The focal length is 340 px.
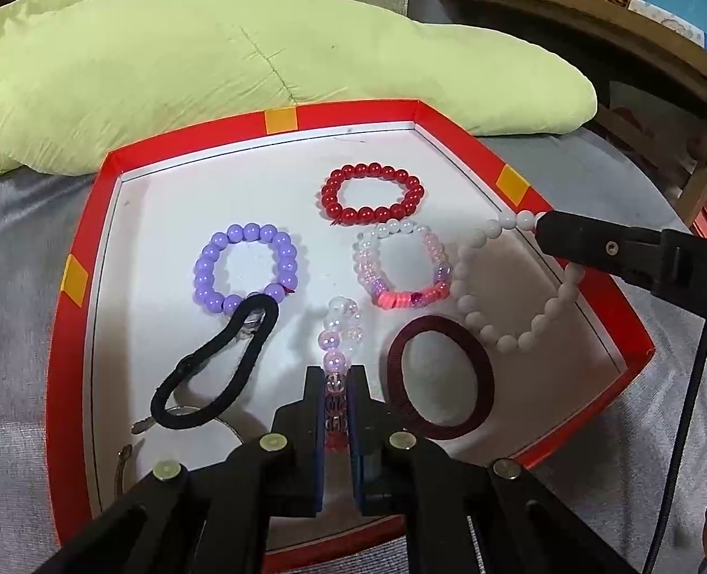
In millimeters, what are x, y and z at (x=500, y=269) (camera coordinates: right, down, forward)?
(83, -10, 178)

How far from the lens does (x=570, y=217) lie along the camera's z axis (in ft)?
0.382

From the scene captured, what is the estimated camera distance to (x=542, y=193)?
0.258 metres

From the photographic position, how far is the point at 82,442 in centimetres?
9.8

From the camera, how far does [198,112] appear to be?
21.7 centimetres

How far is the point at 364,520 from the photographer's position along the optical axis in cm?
10.1

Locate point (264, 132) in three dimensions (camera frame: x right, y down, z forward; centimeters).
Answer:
(-6.8, -12.2, 24.0)

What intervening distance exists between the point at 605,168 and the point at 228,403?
46.9 centimetres

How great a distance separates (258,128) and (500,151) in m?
0.232

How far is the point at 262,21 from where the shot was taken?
20.1 centimetres

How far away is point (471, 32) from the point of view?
318 mm

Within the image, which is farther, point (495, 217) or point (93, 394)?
point (495, 217)

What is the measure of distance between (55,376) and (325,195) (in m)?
0.172

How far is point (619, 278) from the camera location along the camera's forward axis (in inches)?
7.82

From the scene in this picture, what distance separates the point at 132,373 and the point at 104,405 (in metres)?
0.021

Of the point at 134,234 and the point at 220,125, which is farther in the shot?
the point at 220,125

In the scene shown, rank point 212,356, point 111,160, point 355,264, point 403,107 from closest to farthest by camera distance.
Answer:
point 212,356 < point 355,264 < point 111,160 < point 403,107

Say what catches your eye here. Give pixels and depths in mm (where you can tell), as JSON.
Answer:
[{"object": "white beaded bracelet", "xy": [513, 291]}, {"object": "clear-and-pink beaded bracelet", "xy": [340, 338]}, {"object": "black hair tie", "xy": [214, 363]}, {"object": "red tray", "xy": [76, 296], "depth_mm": 129}]
